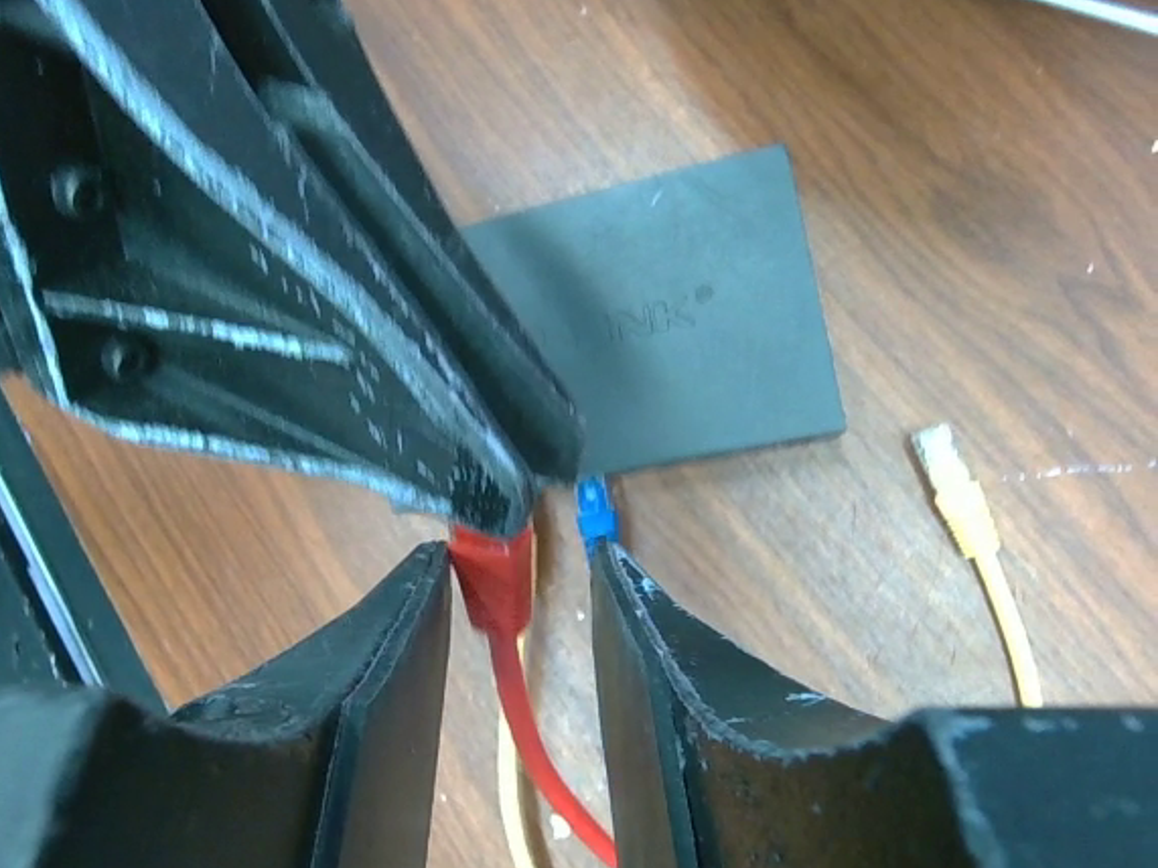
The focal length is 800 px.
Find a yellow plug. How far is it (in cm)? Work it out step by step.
Pixel: (950, 479)
Opposite edges: (928, 428), (1041, 693)
Apparent span = √((1041 − 928)² + (693 − 428)²) = 288 px
Actual span ≈ 9.1 cm
Distance = focal length × actual span ÷ apparent span = 800 × 9.1 ÷ 288 = 25.3 cm
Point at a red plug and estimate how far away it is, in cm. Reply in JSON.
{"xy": [493, 581], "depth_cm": 13.9}
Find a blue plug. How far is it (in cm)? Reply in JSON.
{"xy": [595, 510], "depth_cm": 27.8}
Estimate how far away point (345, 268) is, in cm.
10.7
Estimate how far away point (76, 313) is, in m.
0.121
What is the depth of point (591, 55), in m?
0.311
